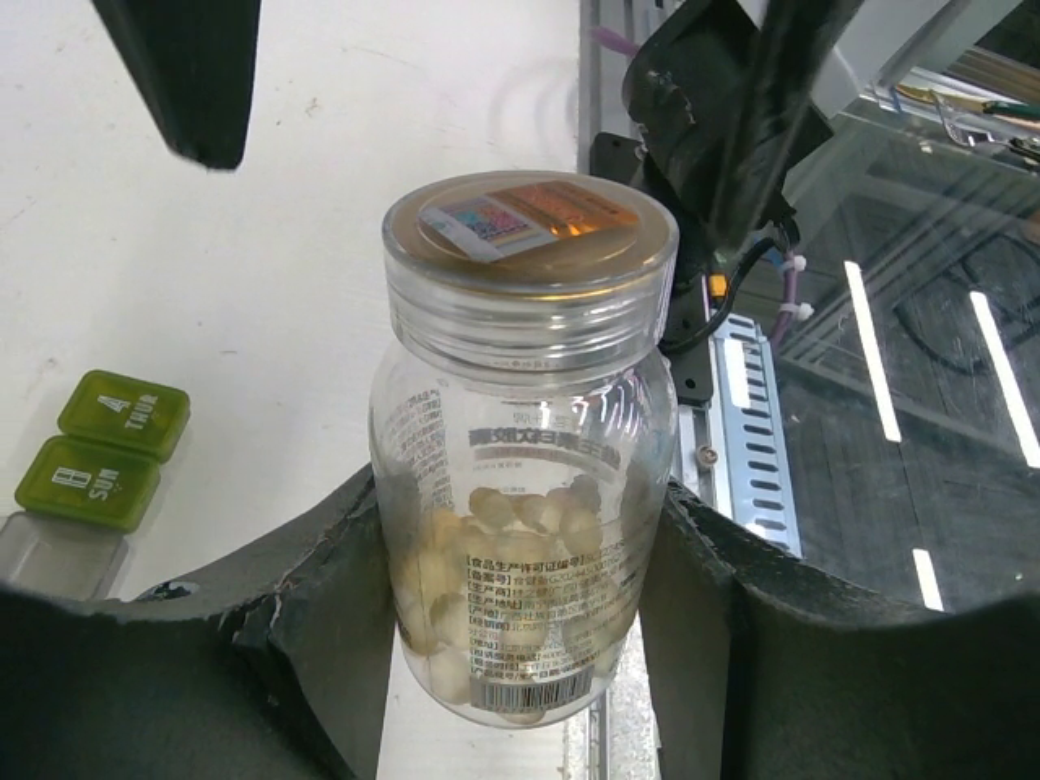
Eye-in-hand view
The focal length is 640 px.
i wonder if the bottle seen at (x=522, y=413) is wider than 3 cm Yes
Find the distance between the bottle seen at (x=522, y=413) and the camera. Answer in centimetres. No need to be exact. 8 cm
